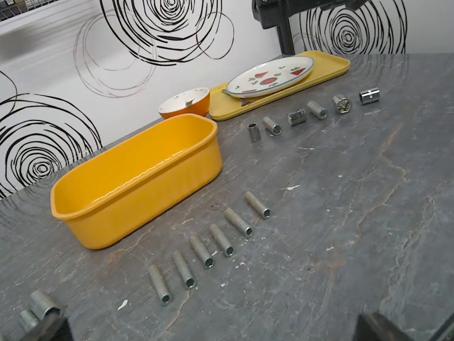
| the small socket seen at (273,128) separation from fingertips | 0.420 meters |
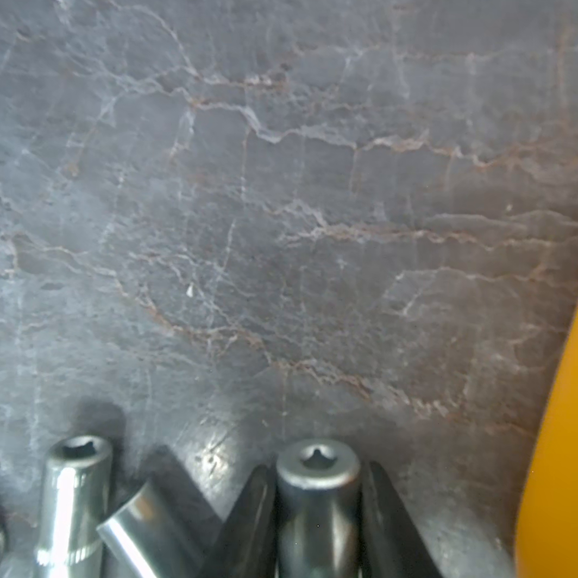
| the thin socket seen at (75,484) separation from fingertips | 0.059 meters |
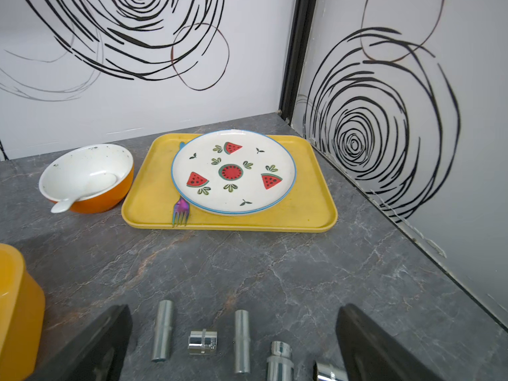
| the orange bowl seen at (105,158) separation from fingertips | 0.343 meters |
